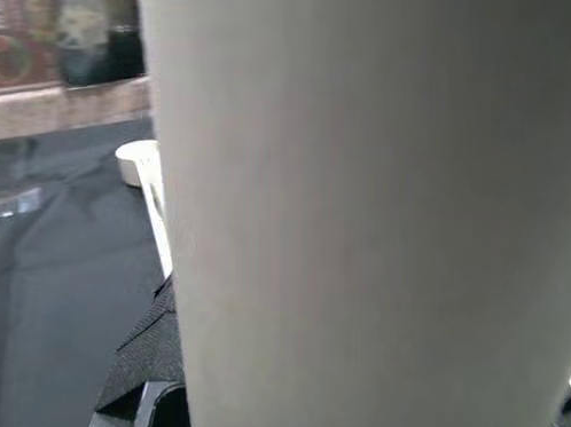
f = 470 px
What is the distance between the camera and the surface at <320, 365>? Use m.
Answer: 0.051 meters
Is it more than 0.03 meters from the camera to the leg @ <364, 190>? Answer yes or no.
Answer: yes
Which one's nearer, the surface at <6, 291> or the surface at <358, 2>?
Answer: the surface at <358, 2>
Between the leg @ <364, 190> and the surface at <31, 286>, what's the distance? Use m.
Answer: 0.385 meters
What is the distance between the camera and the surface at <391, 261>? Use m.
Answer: 0.045 meters
